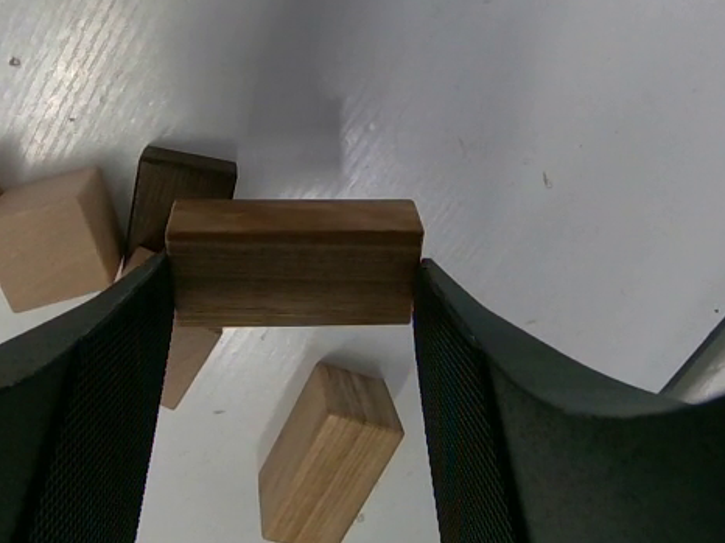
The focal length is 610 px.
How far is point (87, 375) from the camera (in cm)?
8.9
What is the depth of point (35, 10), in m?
0.175
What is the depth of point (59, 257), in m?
0.171
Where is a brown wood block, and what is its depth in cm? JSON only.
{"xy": [343, 431], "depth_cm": 20.6}
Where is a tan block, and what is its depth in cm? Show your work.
Pixel: (49, 237)
Edges: (34, 184), (66, 299)
Size in the image = sqrt((66 - 34)**2 + (299 - 184)**2) = 119 px
True size ~ 3.6 cm
Distance from the camera = focal length * true size / size in the image = 610 * 3.6 / 119 = 18.5 cm
